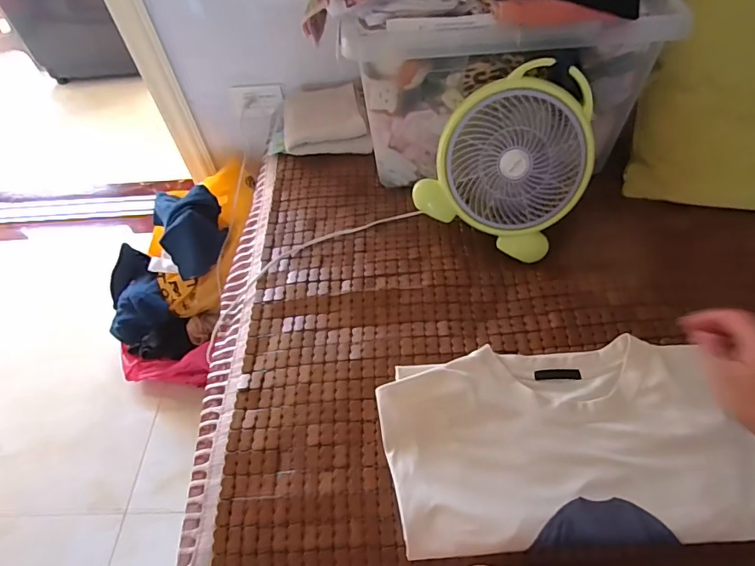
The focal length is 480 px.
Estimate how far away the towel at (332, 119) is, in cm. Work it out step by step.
Opposite edges: (283, 119), (366, 119)
Actual size ≈ 17.2 cm
Size in pixels = 366 - 283 = 83 px
Depth = focal length × actual size / size in pixels = 480 × 17.2 / 83 = 99.5 cm
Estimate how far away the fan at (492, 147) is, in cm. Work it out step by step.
Opposite edges: (576, 67), (488, 234)
Actual size ≈ 27.1 cm
Size in pixels = √((576 - 488)² + (234 - 67)²) = 189 px
Depth = focal length × actual size / size in pixels = 480 × 27.1 / 189 = 68.8 cm
